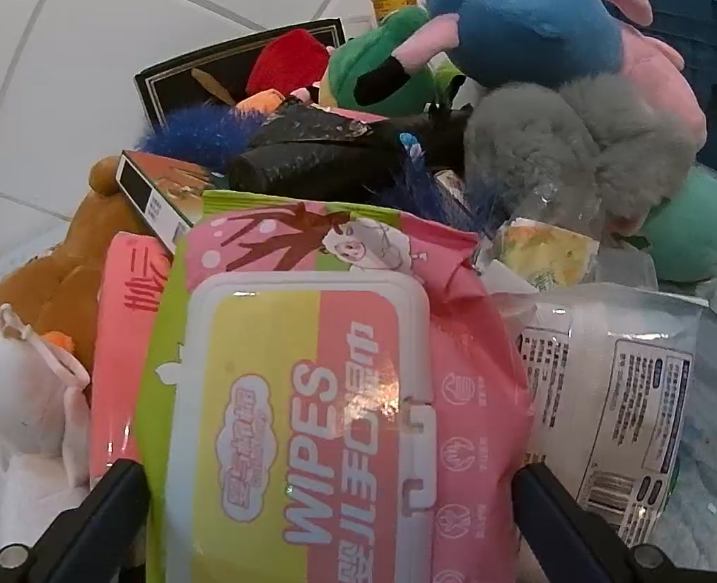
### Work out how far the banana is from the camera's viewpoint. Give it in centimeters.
no banana in view

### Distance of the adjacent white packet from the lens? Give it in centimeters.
10.7 cm

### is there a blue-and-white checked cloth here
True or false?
false

